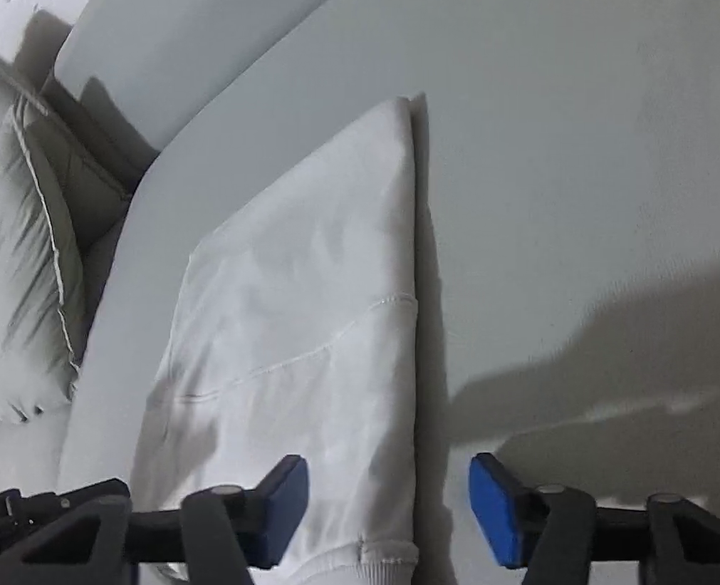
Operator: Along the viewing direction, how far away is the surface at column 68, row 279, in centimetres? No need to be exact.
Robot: 72 centimetres
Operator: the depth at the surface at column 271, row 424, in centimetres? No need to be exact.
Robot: 23 centimetres
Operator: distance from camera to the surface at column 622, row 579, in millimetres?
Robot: 96 millimetres
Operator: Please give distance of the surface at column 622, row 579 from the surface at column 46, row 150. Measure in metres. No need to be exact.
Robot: 0.94 metres
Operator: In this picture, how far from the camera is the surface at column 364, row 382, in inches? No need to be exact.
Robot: 8 inches
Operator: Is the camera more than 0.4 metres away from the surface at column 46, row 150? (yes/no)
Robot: Yes
